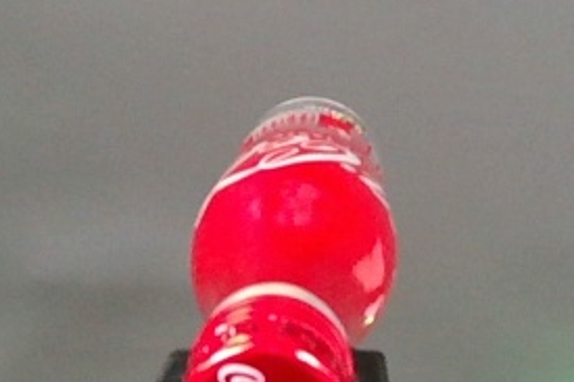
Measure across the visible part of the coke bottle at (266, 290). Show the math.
True size: about 4.2 cm
Edge pixels: (196, 286), (385, 298)
Size in the image = sqrt((385 - 196)^2 + (298 - 286)^2) = 189 px
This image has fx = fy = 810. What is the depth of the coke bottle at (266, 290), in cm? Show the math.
Depth = focal length * true size / size in the image = 810 * 4.2 / 189 = 18.0 cm
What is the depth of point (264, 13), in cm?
69.1
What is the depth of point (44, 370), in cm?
74.1
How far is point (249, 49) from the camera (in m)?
0.695
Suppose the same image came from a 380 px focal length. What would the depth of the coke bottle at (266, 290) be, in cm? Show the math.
Depth = focal length * true size / size in the image = 380 * 4.2 / 189 = 8.4 cm
